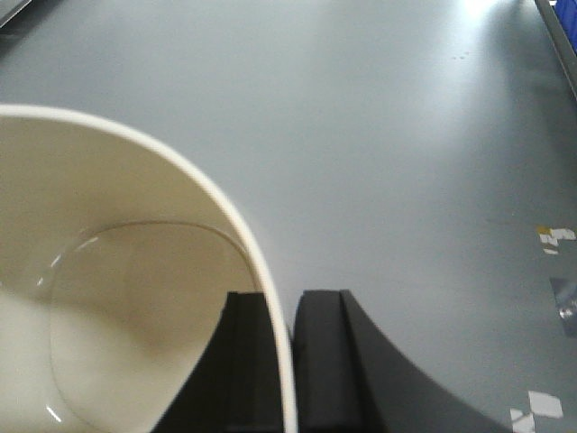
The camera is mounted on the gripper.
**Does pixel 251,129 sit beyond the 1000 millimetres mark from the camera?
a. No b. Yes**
b.

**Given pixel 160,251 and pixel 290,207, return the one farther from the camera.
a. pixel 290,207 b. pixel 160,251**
a.

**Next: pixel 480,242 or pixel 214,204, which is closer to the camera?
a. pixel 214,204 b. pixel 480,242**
a.

